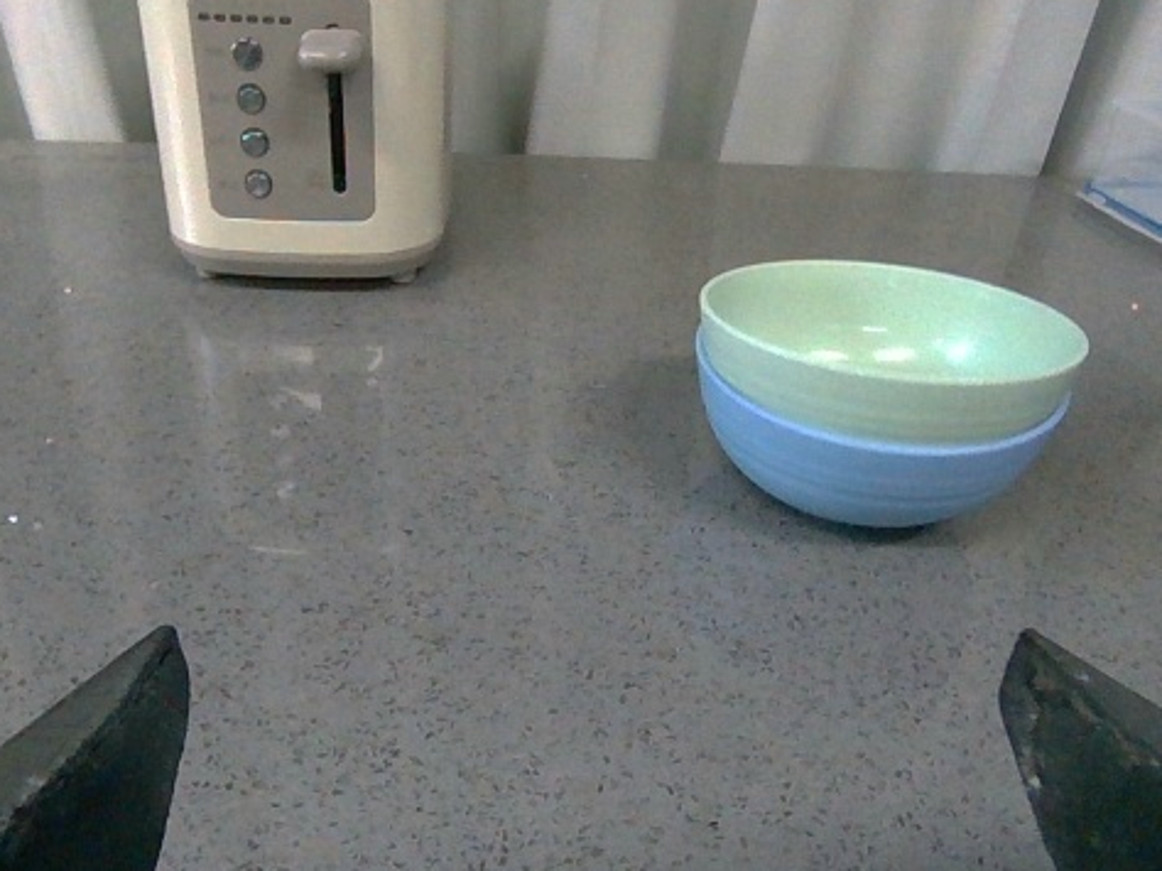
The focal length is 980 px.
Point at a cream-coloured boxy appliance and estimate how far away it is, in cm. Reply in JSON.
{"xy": [290, 1], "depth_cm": 44.9}
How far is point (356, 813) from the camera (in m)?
0.256
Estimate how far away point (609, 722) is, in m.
0.286
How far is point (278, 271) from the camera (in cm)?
52.7
